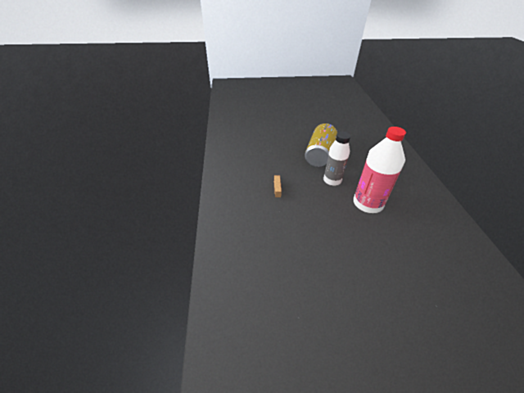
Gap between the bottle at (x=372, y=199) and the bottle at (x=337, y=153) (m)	0.05
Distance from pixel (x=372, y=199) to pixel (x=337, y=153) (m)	0.12
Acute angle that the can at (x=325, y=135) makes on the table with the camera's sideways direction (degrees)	70
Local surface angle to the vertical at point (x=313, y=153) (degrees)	1
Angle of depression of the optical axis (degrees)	44
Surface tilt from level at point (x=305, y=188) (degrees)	0
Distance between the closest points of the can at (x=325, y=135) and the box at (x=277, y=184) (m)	0.10
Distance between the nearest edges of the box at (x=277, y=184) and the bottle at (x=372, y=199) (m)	0.17
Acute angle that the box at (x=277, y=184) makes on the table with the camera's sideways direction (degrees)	89
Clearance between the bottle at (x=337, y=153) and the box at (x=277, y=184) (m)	0.11
